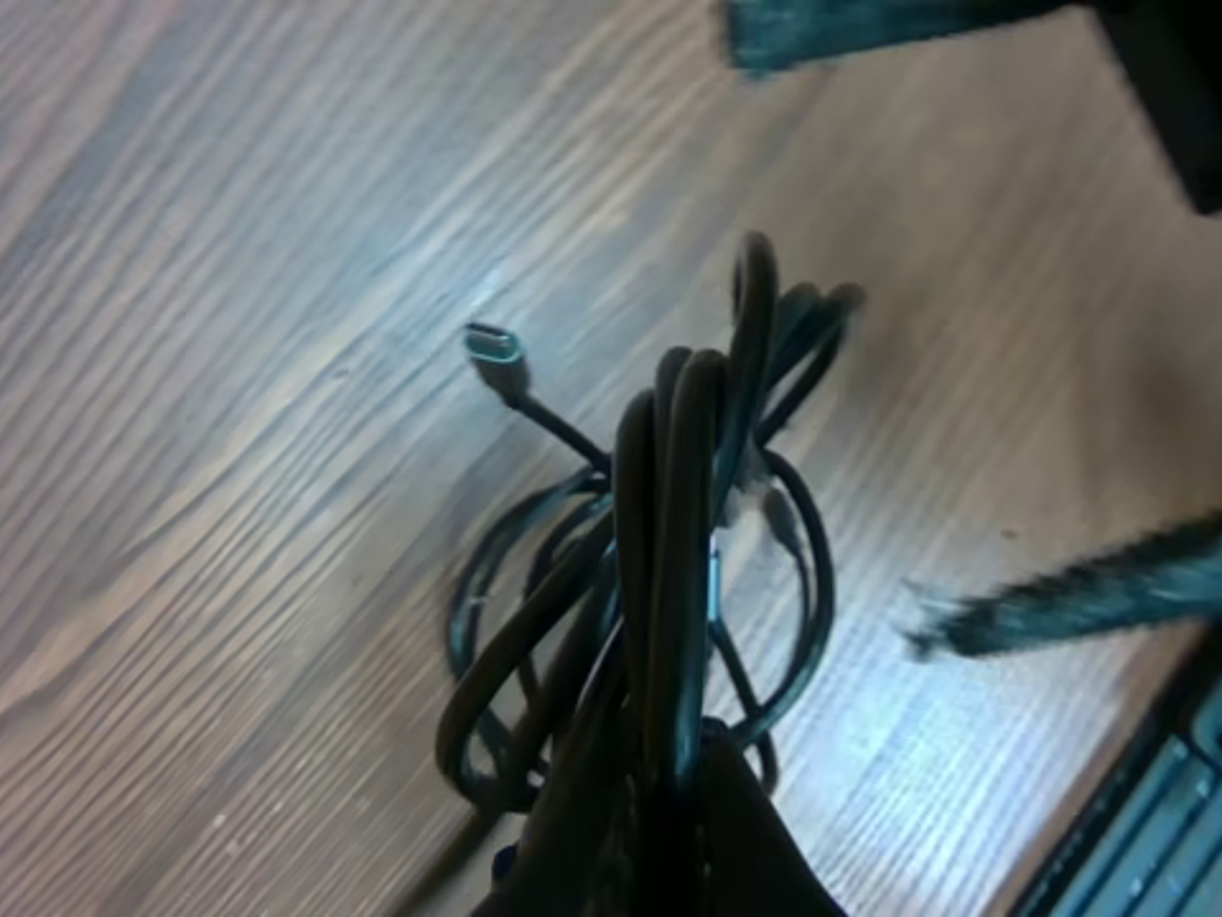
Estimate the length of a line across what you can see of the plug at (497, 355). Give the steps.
Real size: about 3.1 cm
Edge pixels: (483, 325), (520, 400)
Size in the image = sqrt((520 - 483)^2 + (400 - 325)^2) = 84 px
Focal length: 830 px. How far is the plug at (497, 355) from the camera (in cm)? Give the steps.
Distance from the camera = focal length * real size / size in the image = 830 * 3.1 / 84 = 30.6 cm
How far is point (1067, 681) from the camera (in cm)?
36.0
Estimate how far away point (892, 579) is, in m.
0.341
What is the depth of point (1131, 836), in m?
0.348
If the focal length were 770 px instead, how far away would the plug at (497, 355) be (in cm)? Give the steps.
Distance from the camera = focal length * real size / size in the image = 770 * 3.1 / 84 = 28.4 cm
